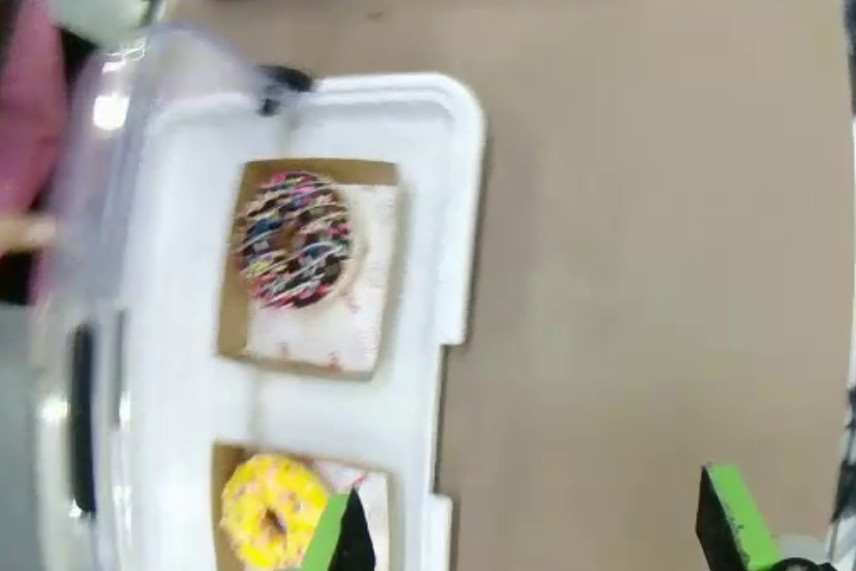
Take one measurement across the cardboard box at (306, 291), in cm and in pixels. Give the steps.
Real size ≈ 15.1 cm
Edges: (296, 372), (323, 157)
Size in the image = √((323 − 296)² + (372 − 157)²) = 217 px
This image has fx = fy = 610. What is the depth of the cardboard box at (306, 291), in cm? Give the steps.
Distance = focal length × real size ÷ size in the image = 610 × 15.1 ÷ 217 = 42.4 cm
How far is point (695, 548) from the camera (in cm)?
36.5
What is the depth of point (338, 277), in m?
0.39
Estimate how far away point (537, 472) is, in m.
0.39
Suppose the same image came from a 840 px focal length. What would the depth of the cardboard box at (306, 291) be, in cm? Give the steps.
Distance = focal length × real size ÷ size in the image = 840 × 15.1 ÷ 217 = 58.5 cm
